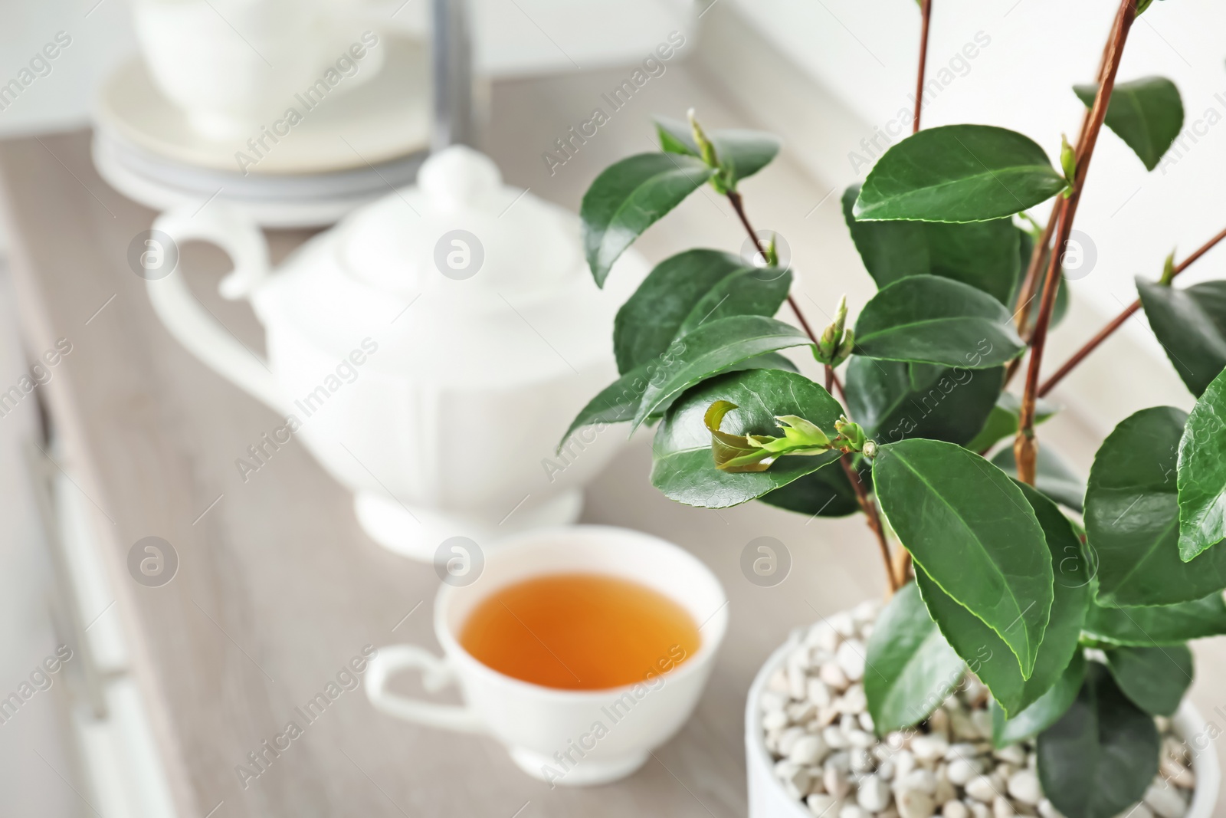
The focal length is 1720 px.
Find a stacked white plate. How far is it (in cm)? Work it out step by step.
Position in the image: (282, 169)
Edge pixels: (93, 159), (427, 137)
Span in the image = √((427 - 93)² + (159 - 137)²) = 335 px
Actual span ≈ 16.5 cm
Depth = focal length × actual span / span in the image = 1720 × 16.5 / 335 = 84.7 cm
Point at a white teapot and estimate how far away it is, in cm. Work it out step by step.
Position in the image: (421, 352)
Edge pixels: (156, 227), (623, 437)
Span in the image = √((623 - 156)² + (437 - 227)²) = 512 px
Actual span ≈ 18.8 cm
Depth = focal length × actual span / span in the image = 1720 × 18.8 / 512 = 63.2 cm
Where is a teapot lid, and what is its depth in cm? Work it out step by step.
Position in the image: (460, 233)
Edge pixels: (342, 233), (575, 235)
Span in the image = √((575 - 342)² + (235 - 233)²) = 233 px
Actual span ≈ 8.6 cm
Depth = focal length × actual span / span in the image = 1720 × 8.6 / 233 = 63.5 cm
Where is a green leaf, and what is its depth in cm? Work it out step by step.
Position in the image: (637, 386)
Edge pixels: (558, 443), (776, 352)
Span in the image = √((776 - 558)² + (443 - 352)²) = 236 px
Actual span ≈ 6.1 cm
Depth = focal length × actual span / span in the image = 1720 × 6.1 / 236 = 44.5 cm
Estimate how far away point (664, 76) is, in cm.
101.9
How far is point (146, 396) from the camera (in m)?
0.739
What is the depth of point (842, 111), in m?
0.883
